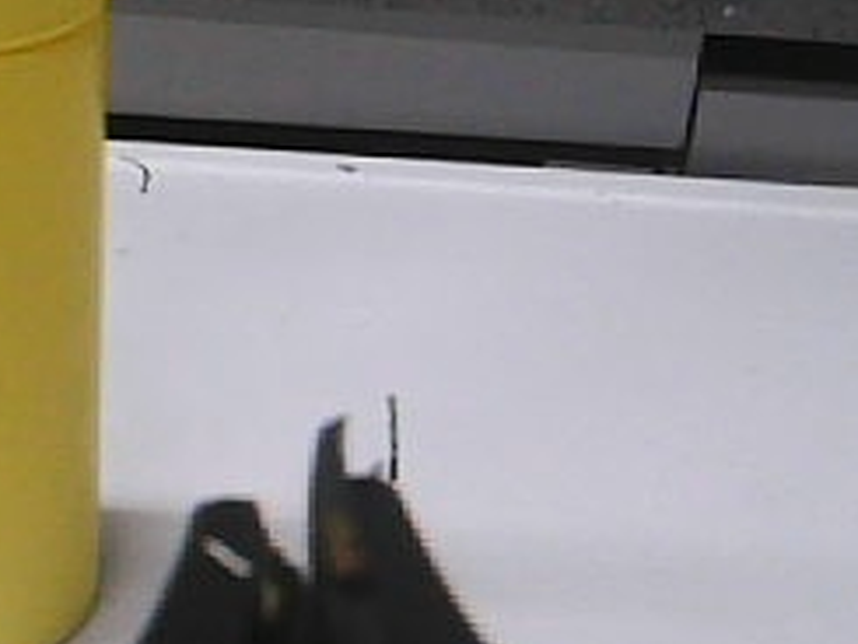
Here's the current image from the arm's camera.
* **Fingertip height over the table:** 18 cm.
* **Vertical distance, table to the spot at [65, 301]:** 9 cm.
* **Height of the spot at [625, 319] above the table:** 0 cm.
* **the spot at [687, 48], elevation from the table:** 4 cm.
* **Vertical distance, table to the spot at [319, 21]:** 5 cm.
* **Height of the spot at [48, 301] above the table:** 9 cm.
